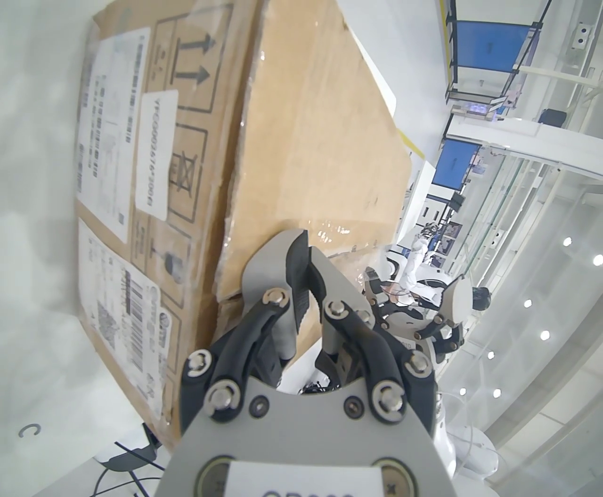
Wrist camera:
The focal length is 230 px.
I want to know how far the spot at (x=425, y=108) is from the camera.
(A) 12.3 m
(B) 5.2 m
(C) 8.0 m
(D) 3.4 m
(D)
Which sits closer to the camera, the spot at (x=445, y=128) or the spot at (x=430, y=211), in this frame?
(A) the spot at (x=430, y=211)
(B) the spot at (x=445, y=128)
(A)
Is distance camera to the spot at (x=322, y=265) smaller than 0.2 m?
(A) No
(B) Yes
(B)
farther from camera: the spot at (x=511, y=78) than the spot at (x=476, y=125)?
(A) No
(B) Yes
(A)
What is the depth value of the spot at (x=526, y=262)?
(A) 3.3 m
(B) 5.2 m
(B)
